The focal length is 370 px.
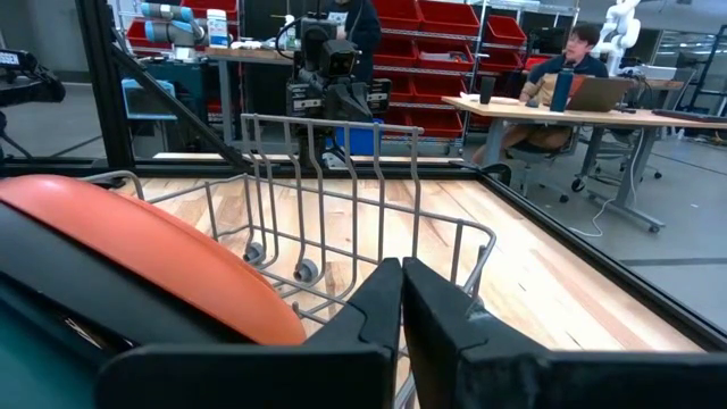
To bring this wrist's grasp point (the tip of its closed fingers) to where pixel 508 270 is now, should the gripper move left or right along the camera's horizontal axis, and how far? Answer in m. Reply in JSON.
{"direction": "right", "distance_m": 0.171}

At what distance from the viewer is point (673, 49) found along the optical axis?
4.361m

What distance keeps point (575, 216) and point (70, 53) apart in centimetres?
525.4

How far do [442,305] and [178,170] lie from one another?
748mm

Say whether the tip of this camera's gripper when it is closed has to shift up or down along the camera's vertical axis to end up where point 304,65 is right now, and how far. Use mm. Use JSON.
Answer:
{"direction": "up", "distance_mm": 261}

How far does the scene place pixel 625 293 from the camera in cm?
43.6

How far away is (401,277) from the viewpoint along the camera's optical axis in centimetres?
8.9

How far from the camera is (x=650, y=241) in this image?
95.03 inches

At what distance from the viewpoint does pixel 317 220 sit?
0.573 metres

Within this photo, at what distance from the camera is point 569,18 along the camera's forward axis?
4576 mm

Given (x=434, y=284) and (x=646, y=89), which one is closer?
(x=434, y=284)

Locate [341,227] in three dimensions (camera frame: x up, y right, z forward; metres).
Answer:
(-0.033, -0.037, 0.558)

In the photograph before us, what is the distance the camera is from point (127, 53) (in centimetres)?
62.6

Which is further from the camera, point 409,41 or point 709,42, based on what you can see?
point 709,42

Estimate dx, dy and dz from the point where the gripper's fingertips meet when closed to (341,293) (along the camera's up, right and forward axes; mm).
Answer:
(-78, -38, 295)

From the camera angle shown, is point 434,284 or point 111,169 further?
point 111,169

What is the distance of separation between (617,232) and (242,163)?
268.4 cm

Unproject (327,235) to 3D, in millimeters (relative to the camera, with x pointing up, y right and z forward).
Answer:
(-43, -55, 532)

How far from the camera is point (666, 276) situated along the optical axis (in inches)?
79.36

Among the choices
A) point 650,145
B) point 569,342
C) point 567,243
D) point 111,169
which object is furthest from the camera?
point 650,145

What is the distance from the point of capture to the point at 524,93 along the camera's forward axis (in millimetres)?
2601

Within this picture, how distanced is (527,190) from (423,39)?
1704 mm

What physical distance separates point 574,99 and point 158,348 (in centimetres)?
284.2

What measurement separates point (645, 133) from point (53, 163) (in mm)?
3386

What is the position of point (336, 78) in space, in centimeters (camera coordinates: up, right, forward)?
(20.4, -4.7, 59.0)

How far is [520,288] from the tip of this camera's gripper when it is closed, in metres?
0.377

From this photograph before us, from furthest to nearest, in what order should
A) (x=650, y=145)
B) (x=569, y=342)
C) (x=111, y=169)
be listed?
(x=650, y=145) > (x=111, y=169) > (x=569, y=342)
